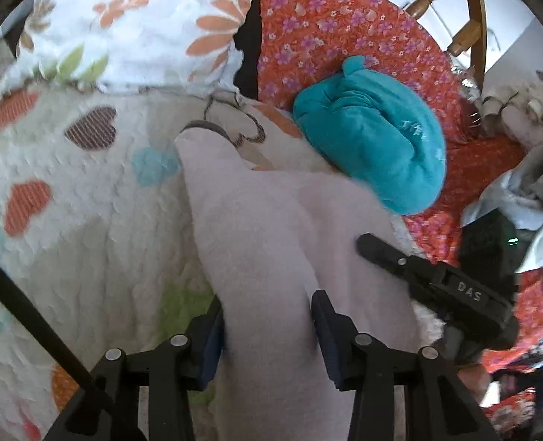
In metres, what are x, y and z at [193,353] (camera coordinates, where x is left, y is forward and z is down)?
(0.029, 0.071, 0.049)

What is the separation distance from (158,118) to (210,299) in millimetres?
229

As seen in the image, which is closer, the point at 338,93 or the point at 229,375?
the point at 229,375

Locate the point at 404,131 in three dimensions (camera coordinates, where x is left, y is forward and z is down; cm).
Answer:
(-24.2, 34.5, -16.6)

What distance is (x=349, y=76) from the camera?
345mm

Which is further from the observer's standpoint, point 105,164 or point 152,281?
point 105,164

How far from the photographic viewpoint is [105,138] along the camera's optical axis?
0.632 feet

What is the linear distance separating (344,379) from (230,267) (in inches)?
3.18

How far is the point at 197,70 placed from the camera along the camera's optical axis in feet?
0.923

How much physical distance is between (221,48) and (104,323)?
36.9 centimetres

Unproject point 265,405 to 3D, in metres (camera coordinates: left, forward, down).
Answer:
(0.003, 0.082, 0.087)

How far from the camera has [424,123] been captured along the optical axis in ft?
1.102

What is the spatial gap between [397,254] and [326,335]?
9.6 centimetres

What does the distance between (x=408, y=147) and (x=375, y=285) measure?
0.320m

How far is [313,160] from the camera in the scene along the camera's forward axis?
377mm

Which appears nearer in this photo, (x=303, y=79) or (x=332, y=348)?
(x=332, y=348)

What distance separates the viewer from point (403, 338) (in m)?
0.137

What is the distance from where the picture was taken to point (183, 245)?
7.24 inches

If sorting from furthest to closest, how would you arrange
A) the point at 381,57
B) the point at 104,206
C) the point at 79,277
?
1. the point at 381,57
2. the point at 104,206
3. the point at 79,277

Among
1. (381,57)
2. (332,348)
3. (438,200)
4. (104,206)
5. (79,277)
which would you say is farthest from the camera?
(438,200)

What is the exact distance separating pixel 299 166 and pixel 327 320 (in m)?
0.281

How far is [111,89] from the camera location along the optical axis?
220 millimetres

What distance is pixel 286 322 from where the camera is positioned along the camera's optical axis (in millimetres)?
104
